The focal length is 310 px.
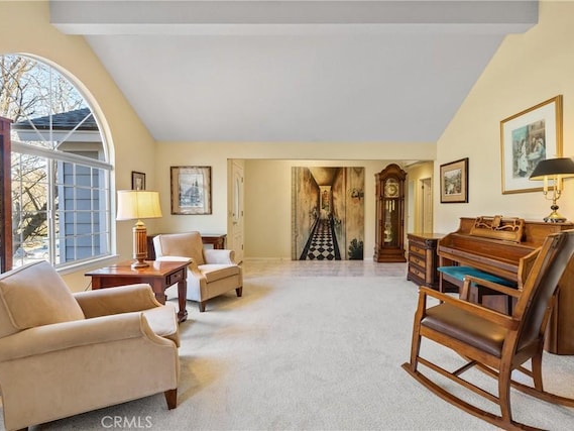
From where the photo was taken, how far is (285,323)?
3.08 m

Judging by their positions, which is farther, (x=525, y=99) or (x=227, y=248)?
(x=227, y=248)

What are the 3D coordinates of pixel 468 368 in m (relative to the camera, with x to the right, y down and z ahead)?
(1.24, 1.05, 2.07)

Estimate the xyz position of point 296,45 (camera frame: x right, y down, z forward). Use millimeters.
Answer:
(109, -1936, 3545)

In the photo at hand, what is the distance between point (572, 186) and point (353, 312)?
2314 millimetres

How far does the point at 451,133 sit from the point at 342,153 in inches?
66.2

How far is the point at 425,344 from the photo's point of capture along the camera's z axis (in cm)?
257

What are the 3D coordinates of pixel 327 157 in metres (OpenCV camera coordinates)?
(0.69, -0.97, 5.23)

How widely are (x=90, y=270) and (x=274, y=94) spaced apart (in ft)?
10.4

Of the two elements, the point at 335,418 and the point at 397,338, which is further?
the point at 397,338

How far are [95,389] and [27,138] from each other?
2.69m

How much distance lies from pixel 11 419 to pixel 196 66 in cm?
364

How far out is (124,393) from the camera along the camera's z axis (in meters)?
1.72

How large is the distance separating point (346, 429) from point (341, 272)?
13.3ft

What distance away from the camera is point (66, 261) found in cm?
358

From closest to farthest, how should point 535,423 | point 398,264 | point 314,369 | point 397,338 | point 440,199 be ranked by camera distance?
point 535,423, point 314,369, point 397,338, point 440,199, point 398,264

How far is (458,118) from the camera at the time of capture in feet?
14.5

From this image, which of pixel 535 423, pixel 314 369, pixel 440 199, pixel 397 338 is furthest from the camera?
pixel 440 199

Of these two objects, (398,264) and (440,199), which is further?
(398,264)

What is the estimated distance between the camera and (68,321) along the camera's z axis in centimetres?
181

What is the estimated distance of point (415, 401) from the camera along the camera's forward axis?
1825 millimetres

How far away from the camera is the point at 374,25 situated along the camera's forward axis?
2.86 m

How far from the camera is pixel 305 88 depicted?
415 centimetres
